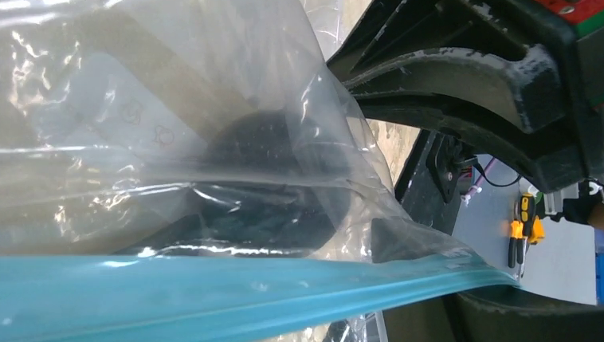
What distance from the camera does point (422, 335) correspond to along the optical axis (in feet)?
0.282

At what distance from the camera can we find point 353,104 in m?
0.163

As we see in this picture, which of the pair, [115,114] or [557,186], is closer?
[557,186]

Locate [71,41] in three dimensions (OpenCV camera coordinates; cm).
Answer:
(-8.3, -4.6, 12.1)

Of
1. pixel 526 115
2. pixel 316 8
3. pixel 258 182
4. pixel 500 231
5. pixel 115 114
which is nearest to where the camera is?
pixel 526 115

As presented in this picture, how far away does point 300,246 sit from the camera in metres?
0.206

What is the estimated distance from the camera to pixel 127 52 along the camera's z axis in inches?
5.42

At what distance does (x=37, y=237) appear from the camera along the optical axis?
0.371 feet

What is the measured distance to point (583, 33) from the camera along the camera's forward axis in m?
0.070

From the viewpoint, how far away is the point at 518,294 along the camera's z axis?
7.1 centimetres

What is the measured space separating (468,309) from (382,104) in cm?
10.1

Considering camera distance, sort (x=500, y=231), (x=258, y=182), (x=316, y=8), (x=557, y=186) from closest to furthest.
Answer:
1. (x=557, y=186)
2. (x=258, y=182)
3. (x=316, y=8)
4. (x=500, y=231)

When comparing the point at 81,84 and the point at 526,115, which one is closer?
the point at 526,115

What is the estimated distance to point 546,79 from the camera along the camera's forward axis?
3.07 inches

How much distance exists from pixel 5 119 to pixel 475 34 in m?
0.151

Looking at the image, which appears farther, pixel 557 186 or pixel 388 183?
pixel 388 183

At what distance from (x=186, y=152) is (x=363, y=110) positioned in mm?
84

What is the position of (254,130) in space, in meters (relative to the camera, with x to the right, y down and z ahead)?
(-0.026, -0.022, 0.187)

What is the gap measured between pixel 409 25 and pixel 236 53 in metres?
0.087

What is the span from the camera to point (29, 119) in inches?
4.40

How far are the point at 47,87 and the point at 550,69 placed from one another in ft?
0.487

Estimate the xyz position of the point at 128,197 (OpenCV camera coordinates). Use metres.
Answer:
(-0.068, 0.010, 0.135)

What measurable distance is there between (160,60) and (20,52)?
1.95 inches
